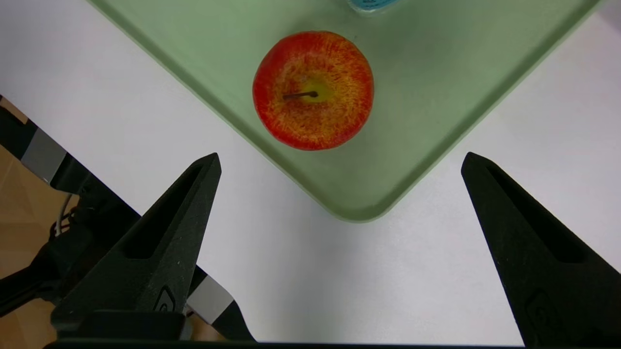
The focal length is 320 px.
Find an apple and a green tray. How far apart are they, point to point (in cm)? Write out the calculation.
Apple: at (313, 78), depth ≈ 18.5 cm
Green tray: at (451, 50), depth ≈ 22.5 cm
Difference across the image ≈ 10.5 cm
Depth difference = 22.5 − 18.5 = 4.0 cm
Total distance = √(difference across the image² + depth difference²) = √(10.5² + 4.0²) = 11.2 cm
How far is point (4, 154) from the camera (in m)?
1.22
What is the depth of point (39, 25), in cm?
28.6
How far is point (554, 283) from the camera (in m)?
0.07
